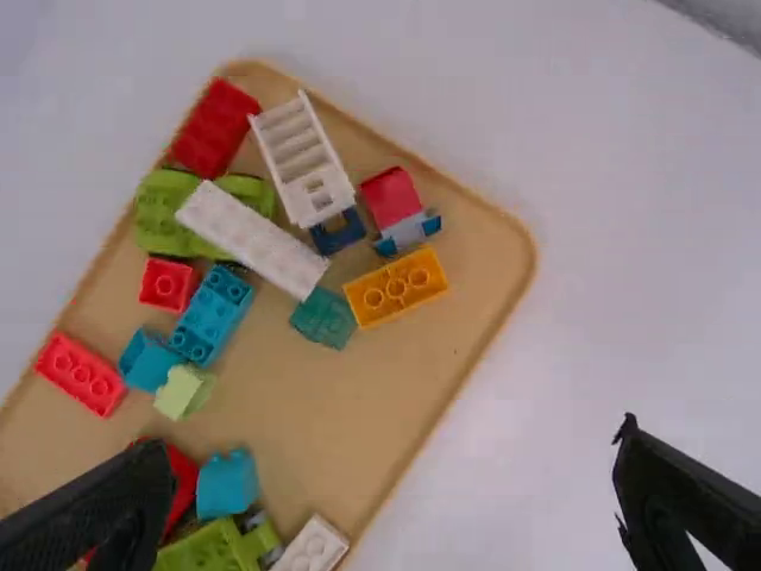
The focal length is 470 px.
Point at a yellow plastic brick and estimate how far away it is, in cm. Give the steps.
Pixel: (413, 280)
Opposite edges: (352, 309), (440, 267)
Size in pixels = √((440 − 352)² + (309 − 267)²) = 98 px
Real size ≈ 6.3 cm
Depth = focal length × real size ÷ size in pixels = 470 × 6.3 ÷ 98 = 30.2 cm
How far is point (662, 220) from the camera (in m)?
0.317
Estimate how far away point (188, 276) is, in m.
0.310
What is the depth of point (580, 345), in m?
0.320
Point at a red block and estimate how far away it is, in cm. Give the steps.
Pixel: (88, 380)
Opposite edges: (44, 347), (121, 401)
Size in pixels = √((121 − 44)² + (401 − 347)²) = 94 px
Real size ≈ 6.7 cm
Depth = focal length × real size ÷ size in pixels = 470 × 6.7 ÷ 94 = 33.5 cm
